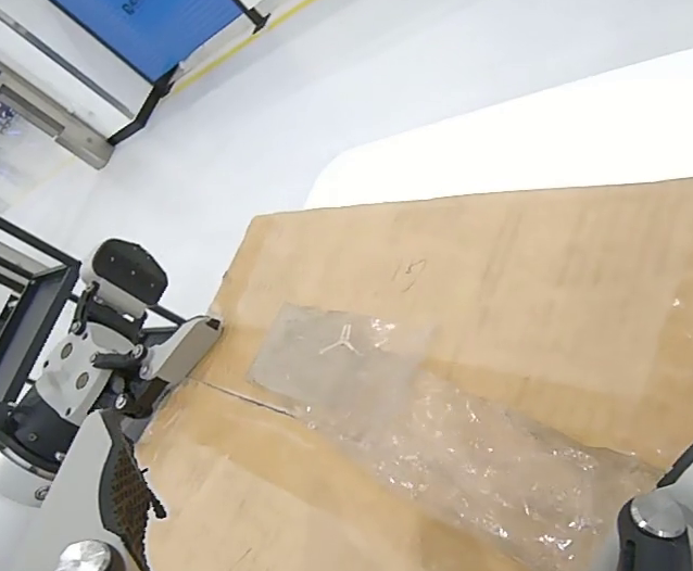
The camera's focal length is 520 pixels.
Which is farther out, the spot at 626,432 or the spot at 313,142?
The spot at 313,142

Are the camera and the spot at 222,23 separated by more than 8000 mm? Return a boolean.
False

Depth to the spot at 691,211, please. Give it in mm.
161 mm

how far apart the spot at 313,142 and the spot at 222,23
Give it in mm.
1891 mm

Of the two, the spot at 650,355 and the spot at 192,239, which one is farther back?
The spot at 192,239

